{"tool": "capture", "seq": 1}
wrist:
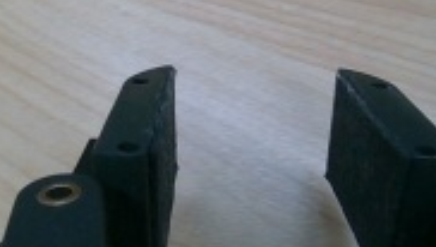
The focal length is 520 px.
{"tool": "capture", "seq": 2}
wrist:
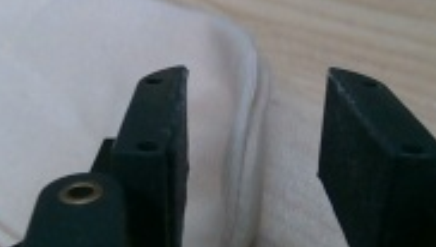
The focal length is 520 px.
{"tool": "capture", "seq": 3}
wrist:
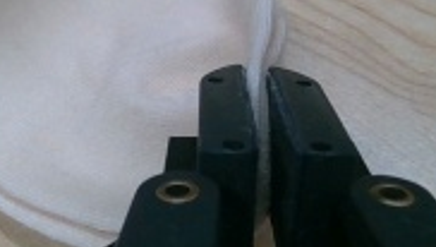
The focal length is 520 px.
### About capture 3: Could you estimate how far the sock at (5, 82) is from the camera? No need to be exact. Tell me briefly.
I'd estimate 12 cm.

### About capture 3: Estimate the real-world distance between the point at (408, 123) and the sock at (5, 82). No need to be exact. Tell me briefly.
Around 10 cm, point to point.

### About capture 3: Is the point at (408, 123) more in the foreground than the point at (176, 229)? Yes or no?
No

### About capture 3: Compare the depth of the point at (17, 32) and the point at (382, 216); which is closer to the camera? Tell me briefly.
That's the point at (382, 216).

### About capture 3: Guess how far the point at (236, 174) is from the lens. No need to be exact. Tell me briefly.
Looks like 7 cm.

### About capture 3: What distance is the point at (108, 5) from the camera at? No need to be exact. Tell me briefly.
Depth: 13 cm.

